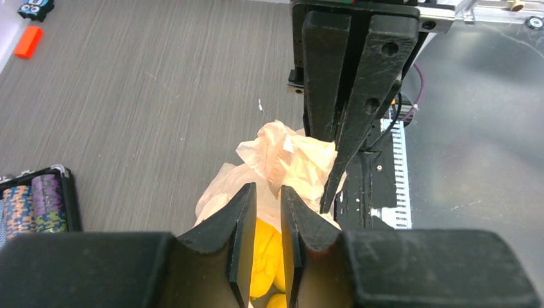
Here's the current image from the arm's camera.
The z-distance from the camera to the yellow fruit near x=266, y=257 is 15 in.
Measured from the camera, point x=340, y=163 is 7 in away.
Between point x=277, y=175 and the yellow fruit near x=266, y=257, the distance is 10 in.
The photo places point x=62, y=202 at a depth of 18 in.
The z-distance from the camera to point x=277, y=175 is 6 in.
